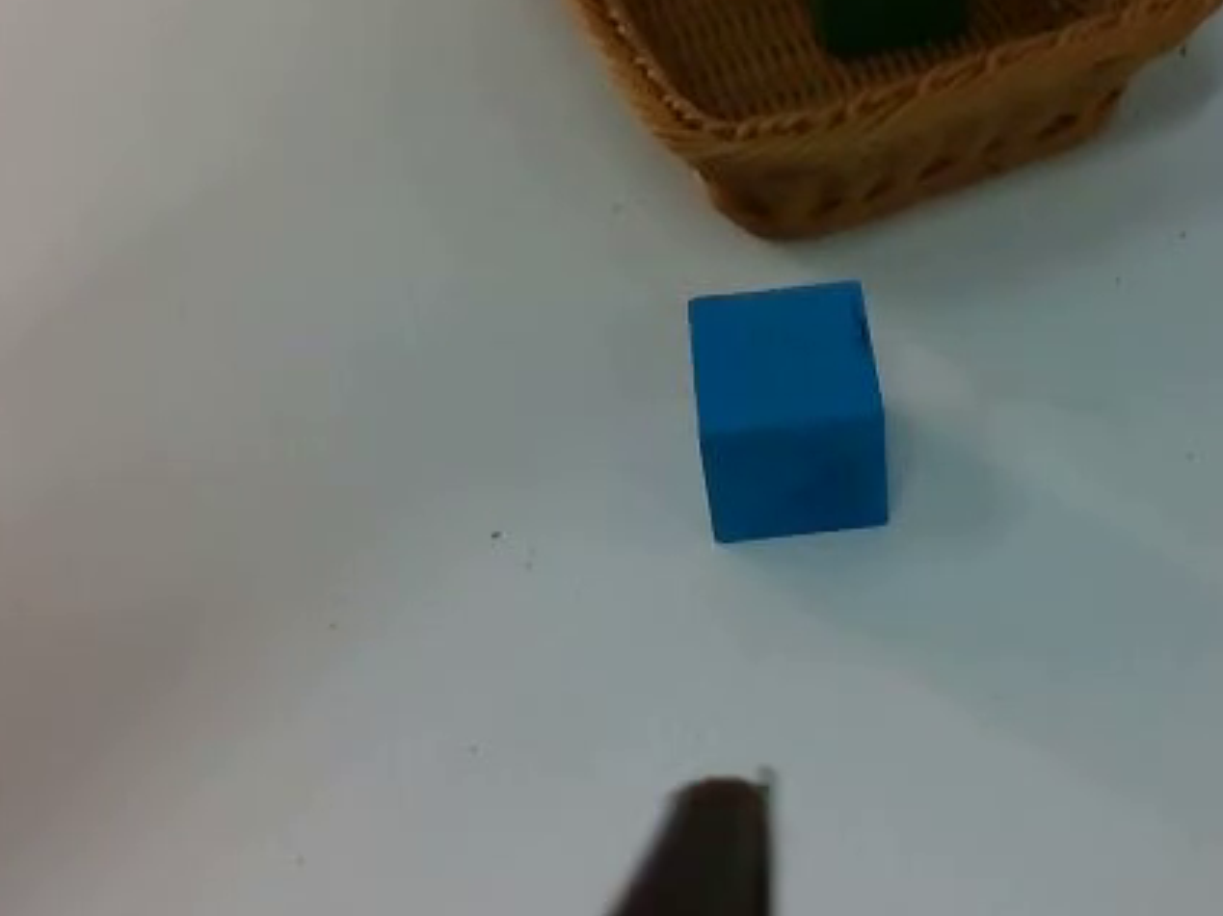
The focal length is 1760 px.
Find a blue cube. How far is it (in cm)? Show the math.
Pixel: (787, 408)
Opposite edges: (777, 291), (802, 532)
Span in the image = sqrt((802 - 777)^2 + (532 - 291)^2) = 242 px
Real span: about 6.7 cm
Distance = focal length * real span / span in the image = 1760 * 6.7 / 242 = 48.7 cm
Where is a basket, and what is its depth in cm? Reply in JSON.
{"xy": [825, 151], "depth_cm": 50.6}
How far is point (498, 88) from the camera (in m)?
0.62
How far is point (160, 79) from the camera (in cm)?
63.5
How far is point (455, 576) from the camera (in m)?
0.48
